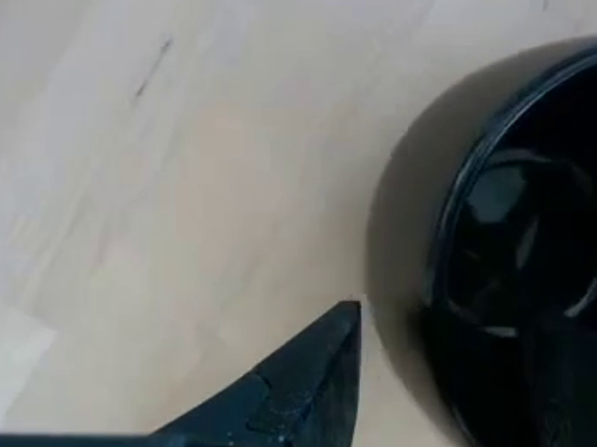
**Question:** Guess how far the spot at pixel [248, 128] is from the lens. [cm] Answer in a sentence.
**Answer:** The spot at pixel [248, 128] appears at a camera distance of 19.6 centimetres.

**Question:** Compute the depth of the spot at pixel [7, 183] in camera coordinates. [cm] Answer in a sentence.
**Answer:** The distance between the lens and the spot at pixel [7, 183] is 20.5 centimetres.

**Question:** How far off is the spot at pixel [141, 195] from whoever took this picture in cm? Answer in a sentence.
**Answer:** The spot at pixel [141, 195] has a depth from the camera of 20.1 centimetres.

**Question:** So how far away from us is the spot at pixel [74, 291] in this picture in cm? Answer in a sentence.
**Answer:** The distance between the camera and the spot at pixel [74, 291] comes out to 20.6 centimetres.

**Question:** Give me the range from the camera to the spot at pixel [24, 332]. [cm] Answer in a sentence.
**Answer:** The camera is separated from the spot at pixel [24, 332] by 20.8 centimetres.

